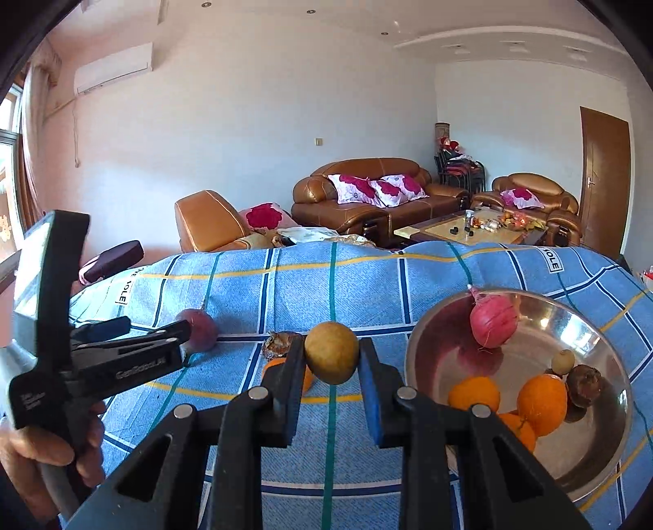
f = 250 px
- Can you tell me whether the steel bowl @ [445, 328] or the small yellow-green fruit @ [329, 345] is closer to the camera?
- The small yellow-green fruit.
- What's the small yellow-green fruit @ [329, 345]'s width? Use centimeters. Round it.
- Approx. 2 cm.
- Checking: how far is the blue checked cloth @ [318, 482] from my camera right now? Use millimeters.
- Approx. 124 mm.
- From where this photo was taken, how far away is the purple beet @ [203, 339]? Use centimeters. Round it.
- Approx. 23 cm.
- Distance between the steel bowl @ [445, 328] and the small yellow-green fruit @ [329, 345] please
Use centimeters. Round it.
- Approx. 15 cm.
